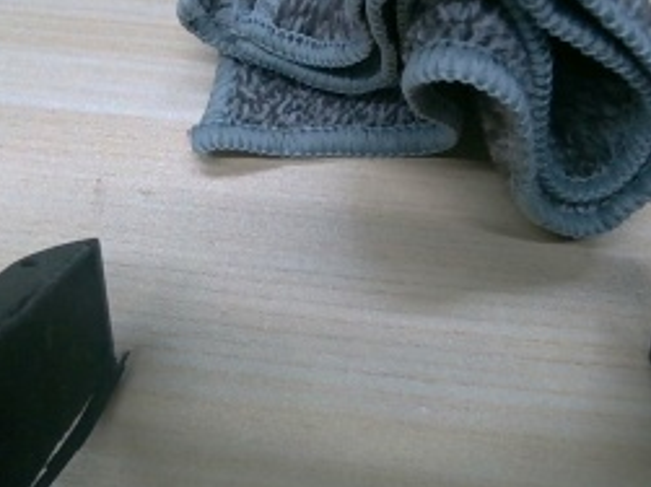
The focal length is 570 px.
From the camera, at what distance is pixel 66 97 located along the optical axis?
0.405 ft

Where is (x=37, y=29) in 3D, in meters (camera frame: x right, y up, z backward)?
(-0.068, 0.051, -0.132)

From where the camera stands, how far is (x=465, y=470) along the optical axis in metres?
0.090

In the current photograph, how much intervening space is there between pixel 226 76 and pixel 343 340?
0.198ft

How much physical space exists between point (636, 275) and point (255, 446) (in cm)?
7.5

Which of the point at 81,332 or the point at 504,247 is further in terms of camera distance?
the point at 504,247

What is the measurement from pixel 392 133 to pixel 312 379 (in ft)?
0.167

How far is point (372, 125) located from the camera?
4.49 inches

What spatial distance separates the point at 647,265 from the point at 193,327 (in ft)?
0.277

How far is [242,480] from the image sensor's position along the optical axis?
9.0 centimetres

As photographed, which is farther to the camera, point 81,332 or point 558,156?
point 558,156

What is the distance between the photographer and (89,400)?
0.275 feet

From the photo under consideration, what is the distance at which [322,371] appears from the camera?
0.097 m

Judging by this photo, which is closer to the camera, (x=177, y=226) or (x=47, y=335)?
(x=47, y=335)

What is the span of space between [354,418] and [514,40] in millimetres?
63

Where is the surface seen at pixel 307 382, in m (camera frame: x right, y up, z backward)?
(-0.003, -0.023, -0.097)

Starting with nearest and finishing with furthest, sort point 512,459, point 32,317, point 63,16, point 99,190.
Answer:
point 32,317
point 512,459
point 99,190
point 63,16

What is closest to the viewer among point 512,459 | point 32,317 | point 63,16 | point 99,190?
point 32,317

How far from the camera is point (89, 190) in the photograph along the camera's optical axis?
0.371 ft

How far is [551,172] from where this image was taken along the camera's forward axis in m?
0.094

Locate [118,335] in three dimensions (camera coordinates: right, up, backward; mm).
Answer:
(-37, -16, -100)

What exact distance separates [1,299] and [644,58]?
0.087m

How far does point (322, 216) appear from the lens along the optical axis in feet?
0.361
